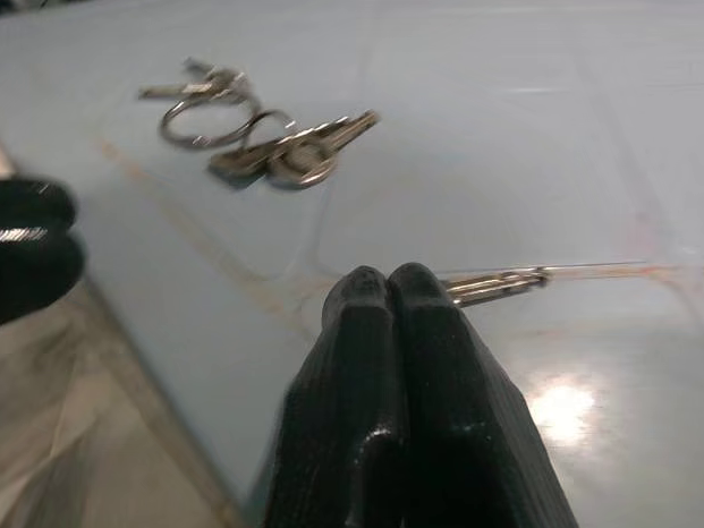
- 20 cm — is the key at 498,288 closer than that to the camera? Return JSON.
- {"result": true}
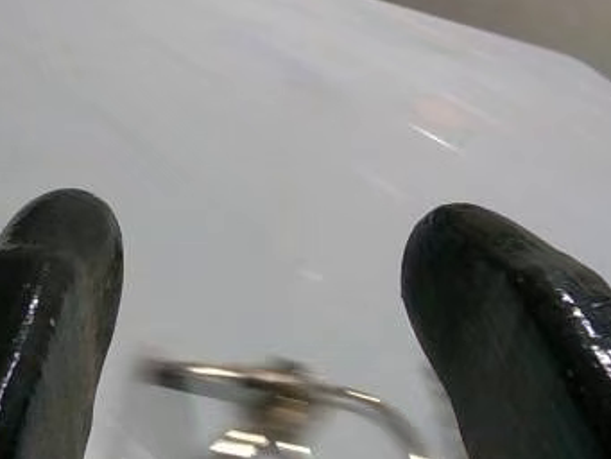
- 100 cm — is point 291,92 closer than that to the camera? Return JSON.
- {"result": true}
